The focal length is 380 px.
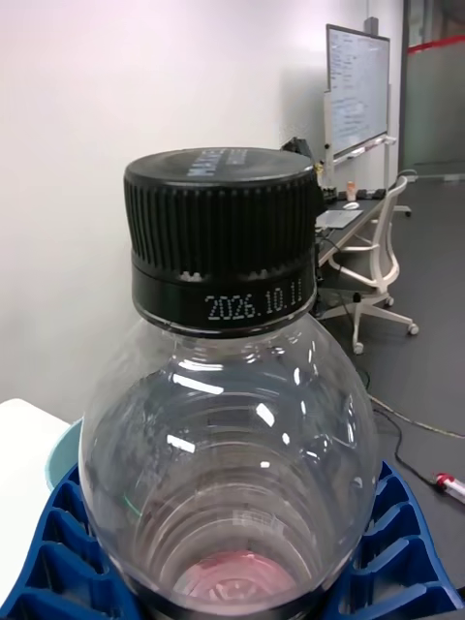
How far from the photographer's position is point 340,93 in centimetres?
298.9

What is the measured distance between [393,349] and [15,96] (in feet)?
7.232

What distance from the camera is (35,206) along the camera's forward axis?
145.7cm

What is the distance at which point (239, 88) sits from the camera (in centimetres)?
238.9

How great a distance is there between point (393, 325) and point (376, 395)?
72.3 cm

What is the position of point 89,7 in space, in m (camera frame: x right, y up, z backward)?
(-0.567, 1.242, -1.520)

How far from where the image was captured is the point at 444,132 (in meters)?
5.567

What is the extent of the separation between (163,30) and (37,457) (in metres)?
1.994

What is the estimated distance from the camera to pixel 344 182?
3451mm

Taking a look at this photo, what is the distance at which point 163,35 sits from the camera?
6.030 ft

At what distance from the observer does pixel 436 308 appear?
8.498 ft

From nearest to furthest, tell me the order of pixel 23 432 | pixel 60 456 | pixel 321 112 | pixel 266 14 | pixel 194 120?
pixel 60 456
pixel 23 432
pixel 194 120
pixel 266 14
pixel 321 112

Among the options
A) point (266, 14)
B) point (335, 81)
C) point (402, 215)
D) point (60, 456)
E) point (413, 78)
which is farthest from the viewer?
point (413, 78)

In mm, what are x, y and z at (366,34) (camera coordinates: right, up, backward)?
(1219, 2480, -3328)

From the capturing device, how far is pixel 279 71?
2.737 m

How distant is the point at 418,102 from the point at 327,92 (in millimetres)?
3815

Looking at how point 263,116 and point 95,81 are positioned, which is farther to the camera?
point 263,116

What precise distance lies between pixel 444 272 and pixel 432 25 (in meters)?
4.297

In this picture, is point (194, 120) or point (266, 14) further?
point (266, 14)

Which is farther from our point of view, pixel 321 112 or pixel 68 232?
pixel 321 112

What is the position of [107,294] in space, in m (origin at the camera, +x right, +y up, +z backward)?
(-0.575, 0.086, -1.786)

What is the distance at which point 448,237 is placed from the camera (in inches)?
145.55

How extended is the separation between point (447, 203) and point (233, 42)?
3.676m
